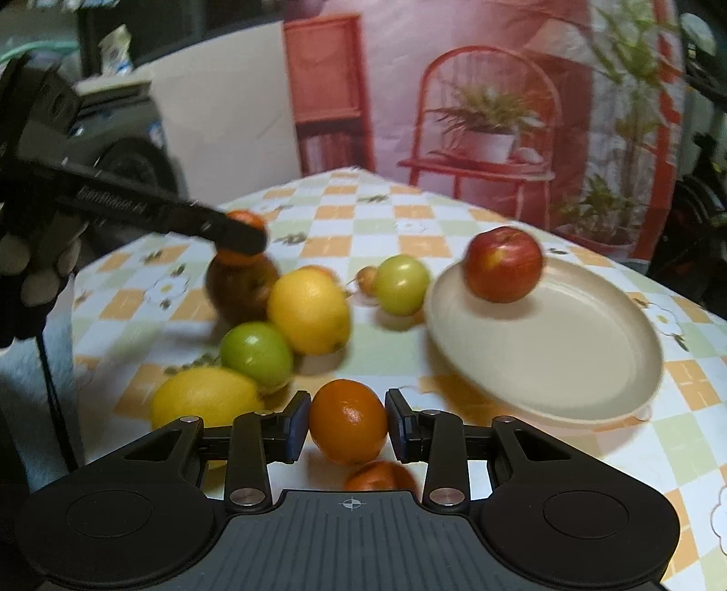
**Question:** Which is the more faraway one, the dark brown fruit near (241, 287) or the point at (337, 133)? Use a full sentence.
**Answer:** Seen from the camera, of the dark brown fruit near (241, 287) and the point at (337, 133) the further one is the point at (337, 133).

**Question:** Give the depth of the red apple near (503, 264) relative to the camera. Measure in cm. Use a full sentence.
**Answer:** The distance between the lens and the red apple near (503, 264) is 23.1 centimeters.

**Question:** Which is farther out, the orange near (348, 421) or the beige plate near (591, 355)? Use a full sentence.
**Answer:** Comparing the beige plate near (591, 355) and the orange near (348, 421), the more distant object is the beige plate.

**Question:** distance from the dark brown fruit near (241, 287) to the beige plate near (591, 355)? Measure in cm. Use a full sentence.
**Answer:** The dark brown fruit near (241, 287) and the beige plate near (591, 355) sit about 26.6 centimeters from each other.

**Question:** So how far away from us is the point at (161, 407) in this picture? Measure in cm. Use a full sentence.
**Answer:** Looking through the camera, the point at (161, 407) is about 14.8 centimeters away.

